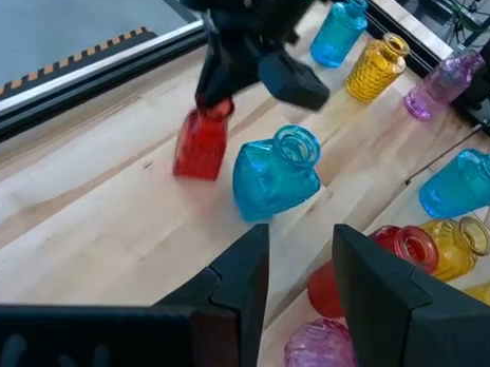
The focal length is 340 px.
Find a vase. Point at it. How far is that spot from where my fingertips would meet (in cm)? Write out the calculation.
Where the fingertips would meet: pixel (306, 240), depth: about 11.0 cm
Vase: pixel (199, 146), depth: about 35.4 cm
Forward = object depth - fingertip depth = 35.4 - 11.0 = 24.4 cm
Right of the fingertips: about -8.8 cm
Down from the fingertips: about -5.4 cm
Total distance = sqrt(forward^2 + right^2 + down^2) = sqrt(24.4^2 + (-8.8)^2 + (-5.4)^2) = 26.5 cm
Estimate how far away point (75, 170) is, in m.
0.355
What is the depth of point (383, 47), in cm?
52.1
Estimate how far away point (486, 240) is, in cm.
29.4
